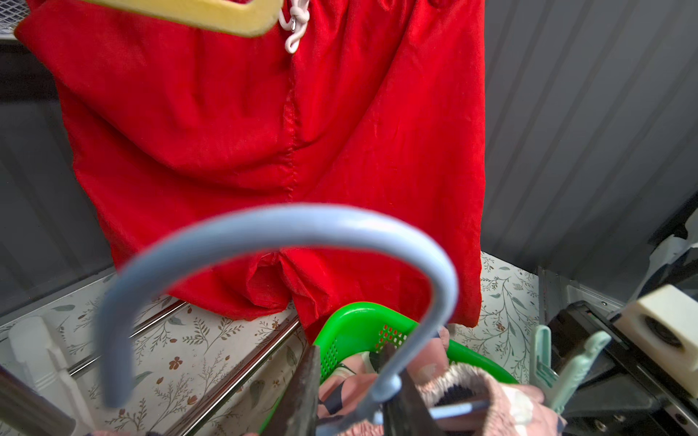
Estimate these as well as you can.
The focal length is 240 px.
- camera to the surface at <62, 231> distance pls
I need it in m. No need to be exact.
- approximately 0.40 meters
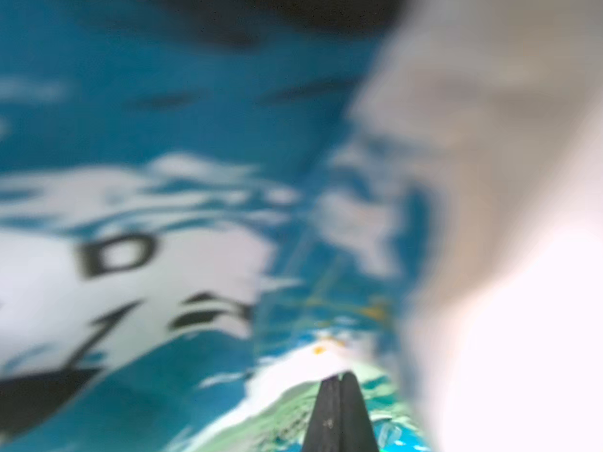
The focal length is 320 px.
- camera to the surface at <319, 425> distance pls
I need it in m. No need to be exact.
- approximately 0.08 meters
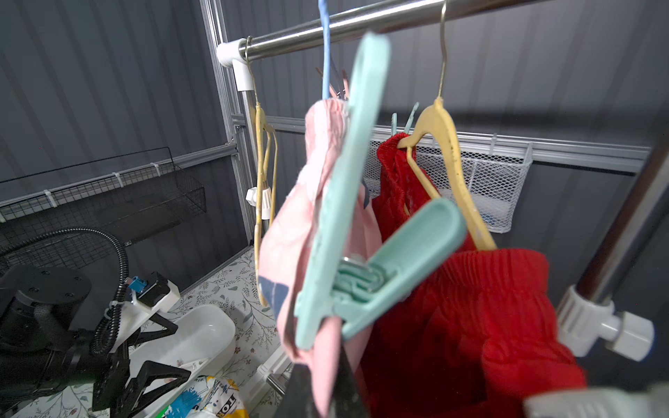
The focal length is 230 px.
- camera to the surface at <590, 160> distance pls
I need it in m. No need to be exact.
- approximately 0.36 meters
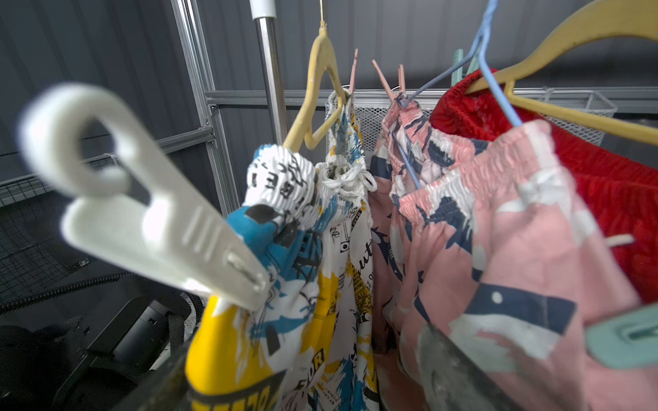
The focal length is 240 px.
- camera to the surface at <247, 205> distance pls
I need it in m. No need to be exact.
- approximately 0.08 meters
